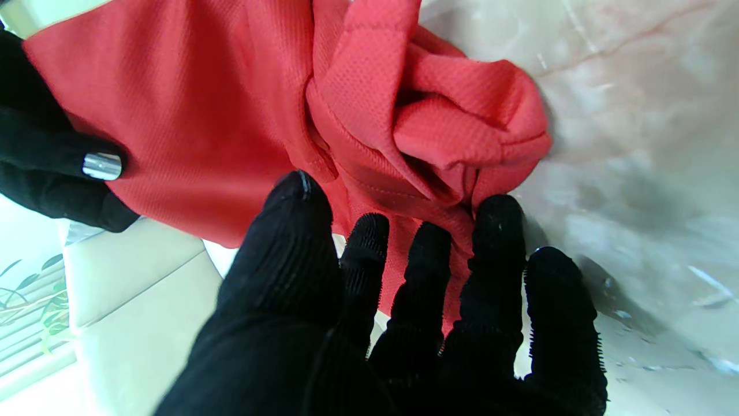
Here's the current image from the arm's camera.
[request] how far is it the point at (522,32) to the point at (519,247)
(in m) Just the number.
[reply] 0.07
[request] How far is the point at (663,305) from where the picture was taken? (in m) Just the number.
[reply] 0.09
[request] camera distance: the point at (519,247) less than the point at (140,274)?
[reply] Yes
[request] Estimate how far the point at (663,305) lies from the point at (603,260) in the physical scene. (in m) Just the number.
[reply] 0.02
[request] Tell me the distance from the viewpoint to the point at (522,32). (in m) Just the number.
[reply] 0.09
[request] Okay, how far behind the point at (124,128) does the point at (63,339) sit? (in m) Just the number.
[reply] 0.32
